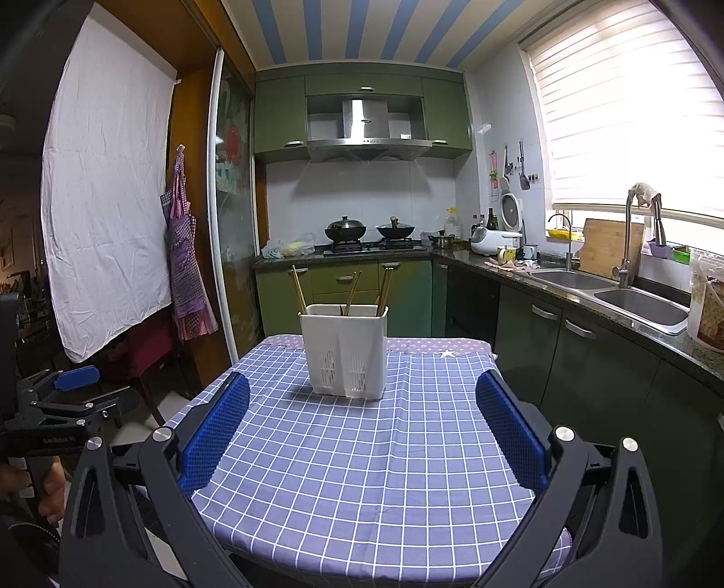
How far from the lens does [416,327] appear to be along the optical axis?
2.13m

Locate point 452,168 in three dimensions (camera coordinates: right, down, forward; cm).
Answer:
(88.7, -124.0, 234.5)

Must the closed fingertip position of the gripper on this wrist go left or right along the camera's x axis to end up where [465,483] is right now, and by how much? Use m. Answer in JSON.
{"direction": "right", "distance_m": 0.131}

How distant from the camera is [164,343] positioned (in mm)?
1306

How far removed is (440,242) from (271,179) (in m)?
1.55

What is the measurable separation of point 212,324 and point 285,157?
4.940ft

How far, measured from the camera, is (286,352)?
68.1 centimetres

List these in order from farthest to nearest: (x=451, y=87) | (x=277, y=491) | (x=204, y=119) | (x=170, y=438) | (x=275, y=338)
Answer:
(x=451, y=87), (x=204, y=119), (x=275, y=338), (x=277, y=491), (x=170, y=438)

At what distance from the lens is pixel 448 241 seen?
83.83 inches

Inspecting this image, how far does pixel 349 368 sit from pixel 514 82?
212.4 cm

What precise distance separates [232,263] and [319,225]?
101.9 centimetres

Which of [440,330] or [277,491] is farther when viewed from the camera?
[440,330]

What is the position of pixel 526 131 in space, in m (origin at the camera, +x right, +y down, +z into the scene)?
(1.106, -1.103, 1.350)

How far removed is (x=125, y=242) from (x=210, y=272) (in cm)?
51.5

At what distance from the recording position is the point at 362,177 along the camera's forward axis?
230.4cm

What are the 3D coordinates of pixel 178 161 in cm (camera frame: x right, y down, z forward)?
(-98.5, -74.3, 114.5)

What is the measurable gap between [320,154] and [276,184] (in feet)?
1.66

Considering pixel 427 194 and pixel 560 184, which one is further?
pixel 427 194

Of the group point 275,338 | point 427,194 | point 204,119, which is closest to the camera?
point 275,338

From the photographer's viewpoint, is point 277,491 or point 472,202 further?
point 472,202

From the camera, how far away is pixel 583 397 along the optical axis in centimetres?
59.9

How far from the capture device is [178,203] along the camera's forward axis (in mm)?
1183

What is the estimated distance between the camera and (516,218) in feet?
5.15

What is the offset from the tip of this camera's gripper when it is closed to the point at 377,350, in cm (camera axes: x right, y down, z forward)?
(2.7, 4.8, 31.6)

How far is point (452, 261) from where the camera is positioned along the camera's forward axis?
63.63 inches

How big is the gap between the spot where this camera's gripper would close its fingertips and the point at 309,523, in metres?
0.25

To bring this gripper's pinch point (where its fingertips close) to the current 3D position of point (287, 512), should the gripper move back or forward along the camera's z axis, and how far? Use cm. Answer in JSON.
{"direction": "forward", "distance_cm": 11.9}
